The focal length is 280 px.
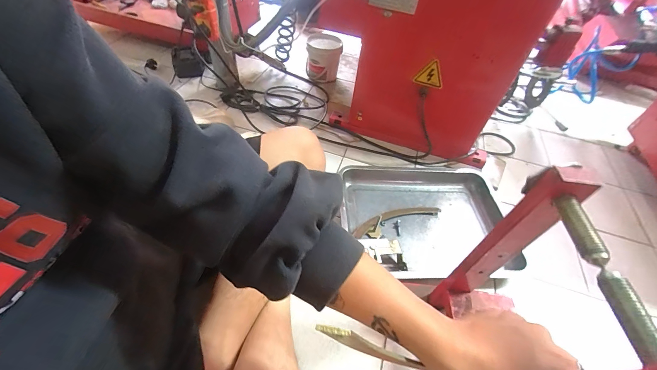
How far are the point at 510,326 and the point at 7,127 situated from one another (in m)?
0.409

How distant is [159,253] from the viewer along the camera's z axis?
369 mm

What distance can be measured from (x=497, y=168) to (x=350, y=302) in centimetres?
70.9

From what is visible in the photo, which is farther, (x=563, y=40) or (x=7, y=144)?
(x=563, y=40)

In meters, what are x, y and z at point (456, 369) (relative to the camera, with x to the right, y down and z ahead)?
(0.104, 0.150, 0.230)

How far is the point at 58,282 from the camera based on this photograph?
0.267 meters

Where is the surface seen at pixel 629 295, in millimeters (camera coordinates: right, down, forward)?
(221, 81, 207)

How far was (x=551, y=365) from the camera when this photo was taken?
0.232 meters

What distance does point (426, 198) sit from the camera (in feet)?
2.350

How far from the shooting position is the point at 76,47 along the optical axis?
0.180m

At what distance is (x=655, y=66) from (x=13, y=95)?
164.2 cm

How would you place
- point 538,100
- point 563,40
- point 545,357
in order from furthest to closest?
point 538,100 → point 563,40 → point 545,357

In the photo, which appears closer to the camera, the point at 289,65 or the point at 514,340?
the point at 514,340

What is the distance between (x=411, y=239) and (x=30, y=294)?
0.589 meters

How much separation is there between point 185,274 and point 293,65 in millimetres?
811

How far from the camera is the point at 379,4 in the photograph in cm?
60.4

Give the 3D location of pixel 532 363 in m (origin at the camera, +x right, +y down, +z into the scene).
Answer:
(0.169, 0.148, 0.233)

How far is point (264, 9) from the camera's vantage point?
132.0 cm

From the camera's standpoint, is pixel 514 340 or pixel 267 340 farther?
pixel 267 340

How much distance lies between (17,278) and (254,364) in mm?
270

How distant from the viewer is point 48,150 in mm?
190

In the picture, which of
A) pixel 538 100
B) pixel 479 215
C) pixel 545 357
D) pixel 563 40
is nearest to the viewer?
pixel 545 357

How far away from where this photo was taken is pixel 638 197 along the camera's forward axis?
76.2 centimetres
